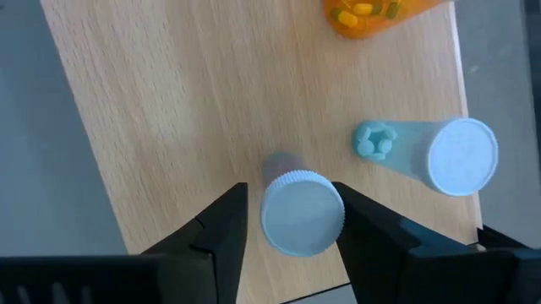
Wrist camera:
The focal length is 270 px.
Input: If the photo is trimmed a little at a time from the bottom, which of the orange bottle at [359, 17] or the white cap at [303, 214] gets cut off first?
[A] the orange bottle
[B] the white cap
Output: B
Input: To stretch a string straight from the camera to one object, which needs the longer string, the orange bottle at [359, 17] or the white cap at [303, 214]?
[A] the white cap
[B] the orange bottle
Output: B
